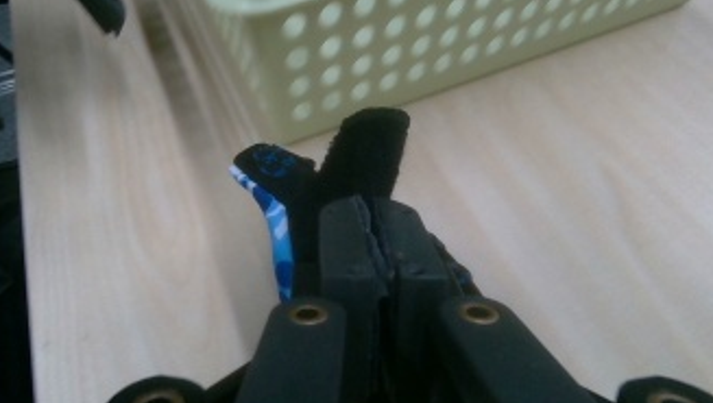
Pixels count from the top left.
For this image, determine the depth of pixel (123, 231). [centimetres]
roughly 20.6 cm
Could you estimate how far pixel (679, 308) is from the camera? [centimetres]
roughly 19.3 cm
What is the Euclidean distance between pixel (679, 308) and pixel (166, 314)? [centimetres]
roughly 20.2 cm
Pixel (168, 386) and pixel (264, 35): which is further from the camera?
pixel (264, 35)
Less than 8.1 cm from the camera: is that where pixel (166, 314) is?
no
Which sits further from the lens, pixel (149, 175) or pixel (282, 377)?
pixel (149, 175)
